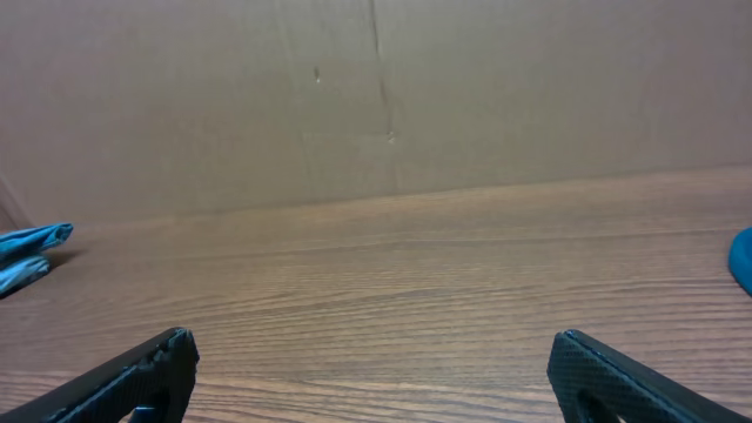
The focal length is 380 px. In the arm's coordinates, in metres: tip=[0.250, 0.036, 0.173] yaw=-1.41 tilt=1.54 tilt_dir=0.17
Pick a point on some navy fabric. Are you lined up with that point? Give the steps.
Navy fabric: at (740, 254)
Going straight down, the gripper lands: below the picture
Offset right in the picture ≈ 0.313 m
Offset up in the picture ≈ 0.229 m
Picture right, in the arm's axes = (cos(yaw), sin(yaw)) = (cos(-1.41), sin(-1.41)) = (0.160, -0.987)
Picture up, in the arm's axes = (-sin(yaw), cos(yaw)) = (0.987, 0.160)
Move = offset right * picture right + offset up * picture up = 0.313 * (0.160, -0.987) + 0.229 * (0.987, 0.160) = (0.276, -0.272) m
Goal = tip + move = (0.250, 0.036) + (0.276, -0.272) = (0.526, -0.236) m
Length of the move = sqrt(0.276^2 + (-0.272)^2) = 0.388 m
Lined up (within 0.02 m)? 0.388 >= 0.02, so no
